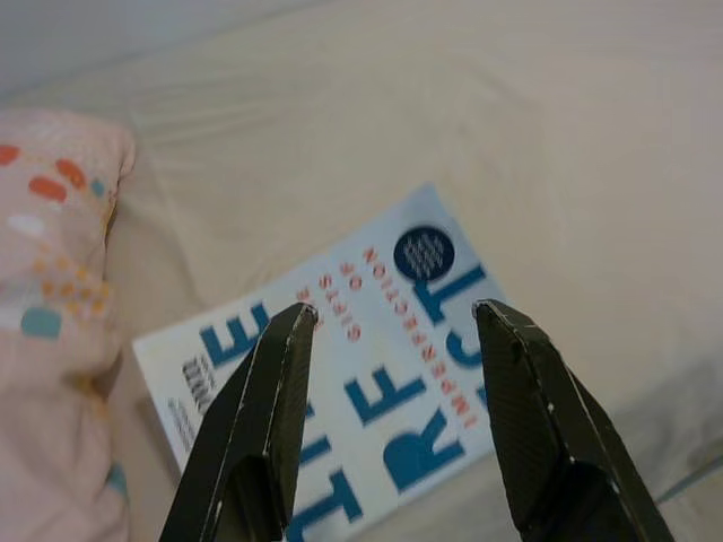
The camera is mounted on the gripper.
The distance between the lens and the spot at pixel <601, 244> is 31.7 centimetres.
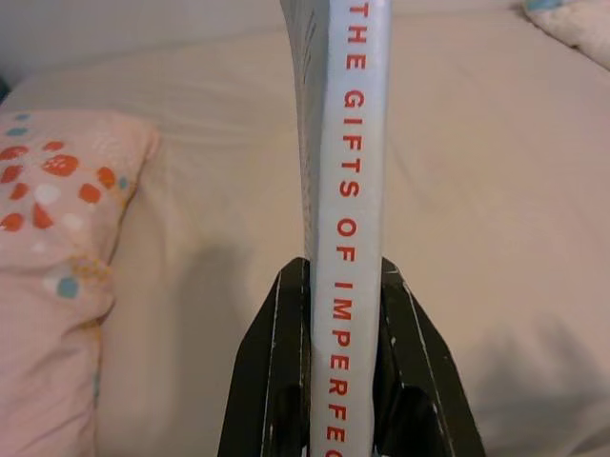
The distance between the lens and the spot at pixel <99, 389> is 40.5 centimetres.
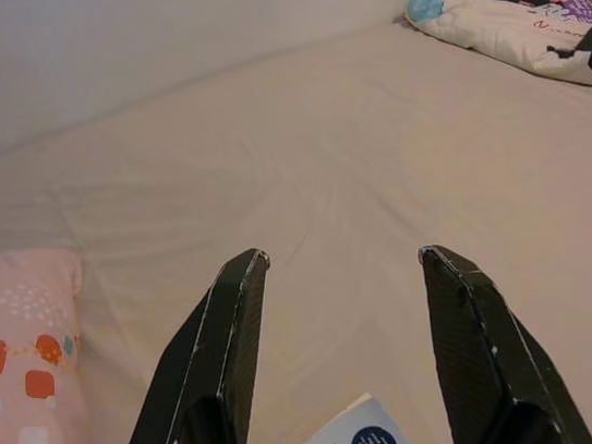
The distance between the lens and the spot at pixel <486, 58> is 87.4 centimetres.
